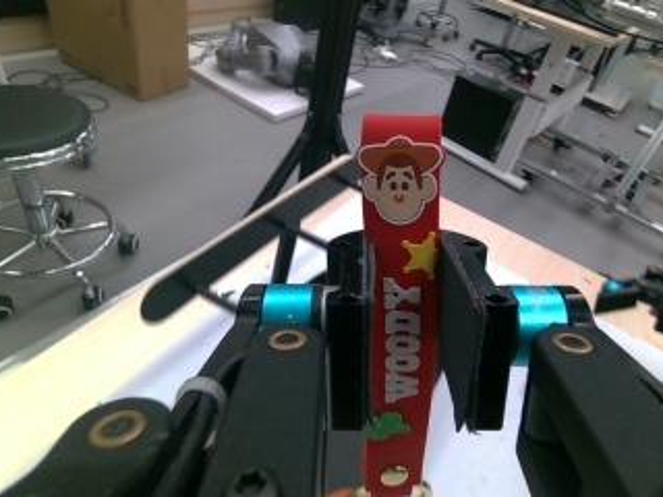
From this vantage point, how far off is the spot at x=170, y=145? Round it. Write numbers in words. Six feet
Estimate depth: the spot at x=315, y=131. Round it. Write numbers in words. Five feet
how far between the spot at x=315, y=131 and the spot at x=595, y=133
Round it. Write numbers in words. Seven feet
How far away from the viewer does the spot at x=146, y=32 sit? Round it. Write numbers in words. Six feet
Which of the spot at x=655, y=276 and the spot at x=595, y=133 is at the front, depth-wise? The spot at x=655, y=276
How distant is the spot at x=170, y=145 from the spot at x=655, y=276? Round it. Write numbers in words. Six feet
